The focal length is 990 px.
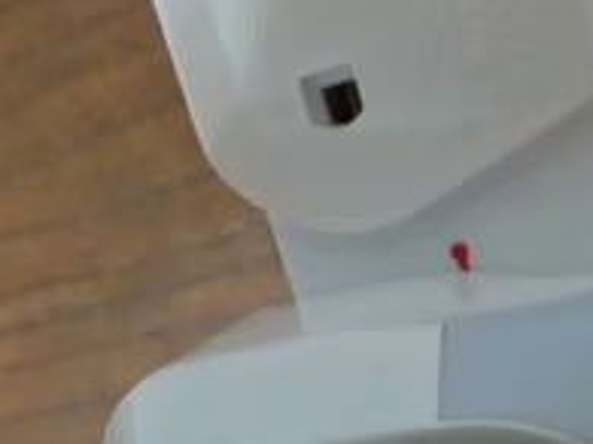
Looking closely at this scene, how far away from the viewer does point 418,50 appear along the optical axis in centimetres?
10.1

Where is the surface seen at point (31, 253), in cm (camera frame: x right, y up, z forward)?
(-4.2, -0.5, 15.9)

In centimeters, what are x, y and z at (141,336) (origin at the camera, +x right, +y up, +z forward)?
(-2.4, -1.8, 15.5)

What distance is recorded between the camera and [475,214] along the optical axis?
103mm

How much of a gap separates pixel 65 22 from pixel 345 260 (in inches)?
2.53

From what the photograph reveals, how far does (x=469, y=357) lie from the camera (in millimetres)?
80

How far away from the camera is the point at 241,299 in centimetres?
14.7

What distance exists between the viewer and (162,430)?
0.090 metres

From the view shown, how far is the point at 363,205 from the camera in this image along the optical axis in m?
0.107

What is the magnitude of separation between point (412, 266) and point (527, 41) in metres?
0.027

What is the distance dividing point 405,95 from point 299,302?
2.7cm

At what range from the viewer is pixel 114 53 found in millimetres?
147

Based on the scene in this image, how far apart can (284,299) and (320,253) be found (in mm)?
35

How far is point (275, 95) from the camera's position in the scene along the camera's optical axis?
0.352 feet

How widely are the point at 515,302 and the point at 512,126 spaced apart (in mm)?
22

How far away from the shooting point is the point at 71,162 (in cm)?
15.3

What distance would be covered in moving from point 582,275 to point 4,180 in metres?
0.095

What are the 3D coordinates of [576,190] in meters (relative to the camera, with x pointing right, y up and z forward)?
(0.029, 0.003, 0.100)
